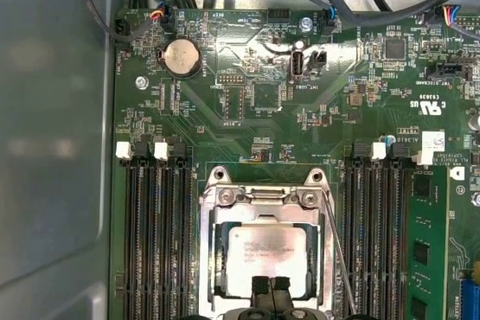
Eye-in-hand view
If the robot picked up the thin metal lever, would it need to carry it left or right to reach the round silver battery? left
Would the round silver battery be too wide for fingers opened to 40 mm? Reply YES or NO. NO
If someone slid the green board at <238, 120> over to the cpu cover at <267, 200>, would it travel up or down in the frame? down
